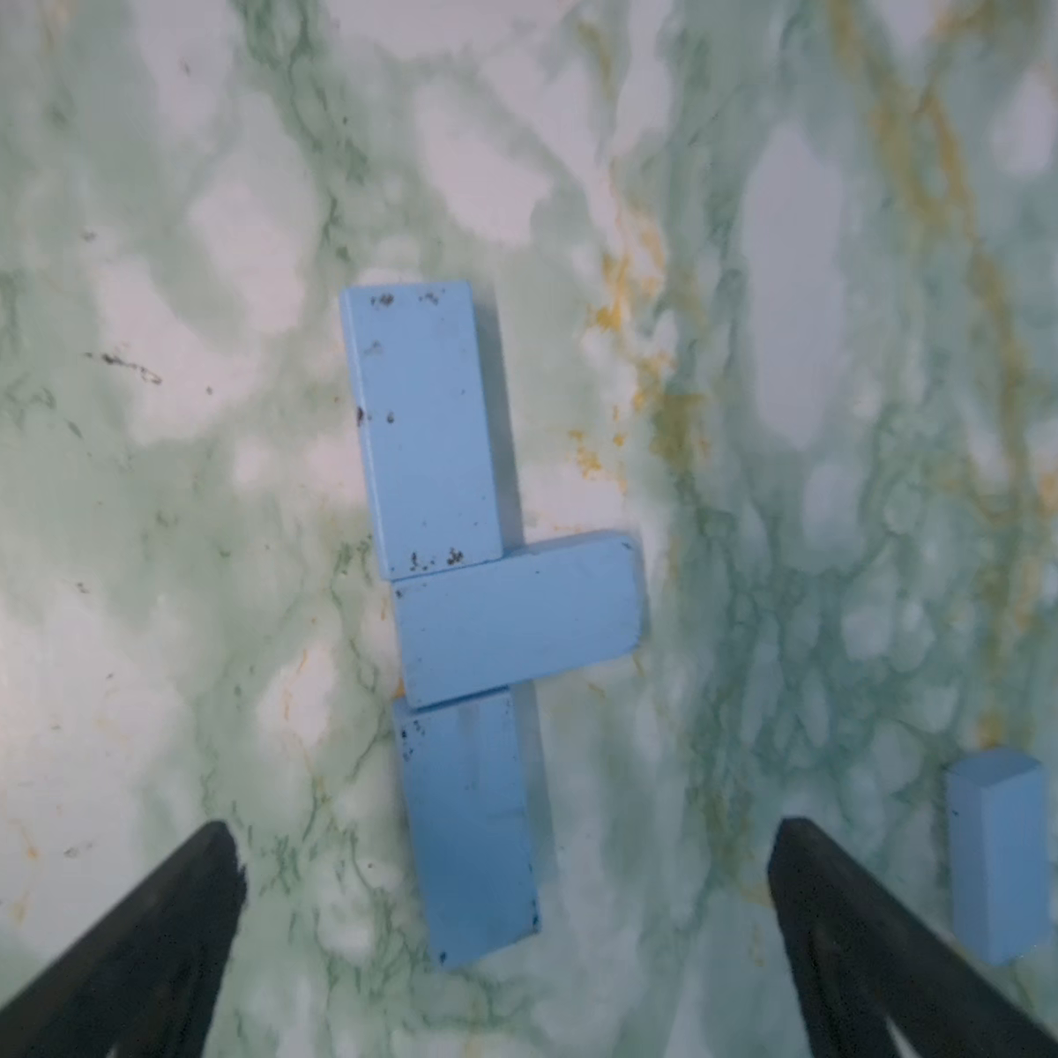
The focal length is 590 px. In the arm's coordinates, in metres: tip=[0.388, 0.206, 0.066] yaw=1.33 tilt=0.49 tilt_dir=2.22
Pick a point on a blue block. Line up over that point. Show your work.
Blue block: pixel (532, 614)
Going straight down, the gripper lands at: (434, 736)
Offset right in the picture: about 0.024 m
Offset up in the picture: about 0.024 m
Picture right, in the arm's axes = (cos(yaw), sin(yaw)) = (cos(1.33), sin(1.33)) = (0.238, 0.971)
Picture up, in the arm's axes = (-sin(yaw), cos(yaw)) = (-0.971, 0.238)
Move = offset right * picture right + offset up * picture up = 0.024 * (0.238, 0.971) + 0.024 * (-0.971, 0.238) = (-0.018, 0.029) m
Goal = tip + move = (0.388, 0.206) + (-0.018, 0.029) = (0.370, 0.235) m
Distance to move = sqrt((-0.018)^2 + 0.029^2) = 0.034 m
Lined up already (within 0.02 m)? 0.034 >= 0.02, so no
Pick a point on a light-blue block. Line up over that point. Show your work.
Light-blue block: pixel (996, 784)
Going straight down, the gripper lands at: (434, 736)
Offset right in the picture: about 0.190 m
Offset up in the picture: about -0.040 m
Picture right, in the arm's axes = (cos(yaw), sin(yaw)) = (cos(1.33), sin(1.33)) = (0.238, 0.971)
Picture up, in the arm's axes = (-sin(yaw), cos(yaw)) = (-0.971, 0.238)
Move = offset right * picture right + offset up * picture up = 0.190 * (0.238, 0.971) + (-0.040) * (-0.971, 0.238) = (0.084, 0.175) m
Goal = tip + move = (0.388, 0.206) + (0.084, 0.175) = (0.472, 0.381) m
Distance to move = sqrt(0.084^2 + 0.175^2) = 0.194 m
Lined up already (within 0.02 m)? 0.194 >= 0.02, so no
